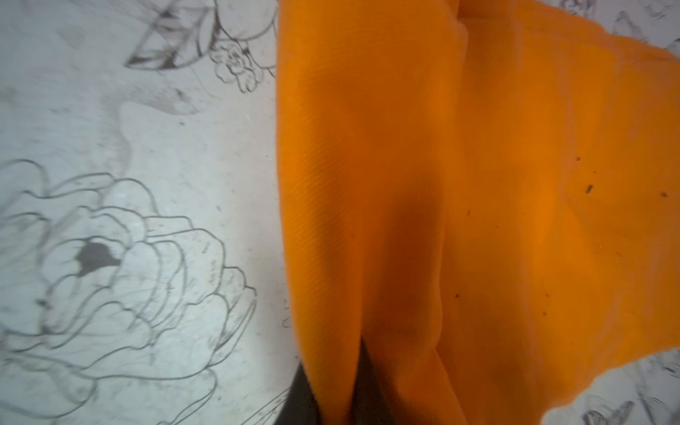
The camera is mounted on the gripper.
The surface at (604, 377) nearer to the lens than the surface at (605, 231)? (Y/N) N
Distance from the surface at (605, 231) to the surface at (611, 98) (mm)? 96 mm
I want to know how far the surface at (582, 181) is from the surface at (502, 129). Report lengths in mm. 96 mm
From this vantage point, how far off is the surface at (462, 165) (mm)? 138 mm
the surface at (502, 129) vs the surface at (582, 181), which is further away the surface at (582, 181)
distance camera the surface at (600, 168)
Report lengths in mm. 185 mm
